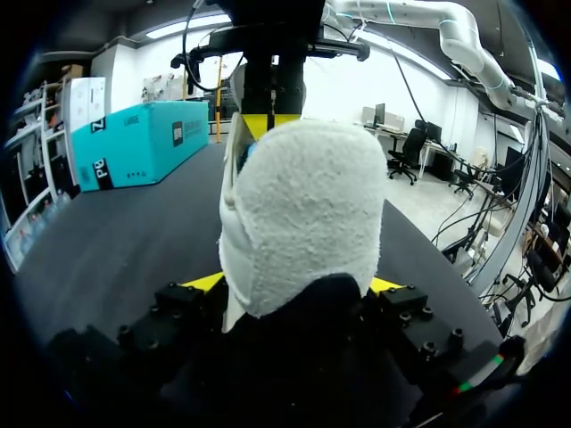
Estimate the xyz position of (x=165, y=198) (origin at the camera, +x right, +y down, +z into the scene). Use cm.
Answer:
(-19.2, -1.8, 24.4)

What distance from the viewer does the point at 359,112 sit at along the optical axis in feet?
9.72

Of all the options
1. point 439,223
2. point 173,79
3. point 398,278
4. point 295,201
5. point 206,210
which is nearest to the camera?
point 295,201

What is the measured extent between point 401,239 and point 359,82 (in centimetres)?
357.9

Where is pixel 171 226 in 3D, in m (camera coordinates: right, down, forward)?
(-0.138, 0.019, 0.188)

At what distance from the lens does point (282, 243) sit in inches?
2.33

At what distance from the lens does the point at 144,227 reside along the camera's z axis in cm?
17.9

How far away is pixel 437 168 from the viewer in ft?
10.38

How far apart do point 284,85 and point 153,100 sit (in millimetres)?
3442

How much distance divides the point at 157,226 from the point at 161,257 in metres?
0.06

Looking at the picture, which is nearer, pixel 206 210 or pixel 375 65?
pixel 206 210

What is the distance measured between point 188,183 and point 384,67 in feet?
13.13

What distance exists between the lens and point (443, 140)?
2.95 meters

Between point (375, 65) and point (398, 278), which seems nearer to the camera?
point (398, 278)

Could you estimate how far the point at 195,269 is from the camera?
5.51 inches

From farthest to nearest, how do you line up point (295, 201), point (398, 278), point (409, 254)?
point (409, 254) → point (398, 278) → point (295, 201)

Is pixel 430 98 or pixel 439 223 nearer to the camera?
pixel 439 223

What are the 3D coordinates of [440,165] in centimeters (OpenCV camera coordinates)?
(331.4, -98.0, 307.6)

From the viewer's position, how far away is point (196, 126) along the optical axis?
0.47m

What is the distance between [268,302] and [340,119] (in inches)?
136.92

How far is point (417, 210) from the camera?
6.151ft

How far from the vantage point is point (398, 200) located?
2069 mm

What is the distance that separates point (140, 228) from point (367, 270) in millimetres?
240
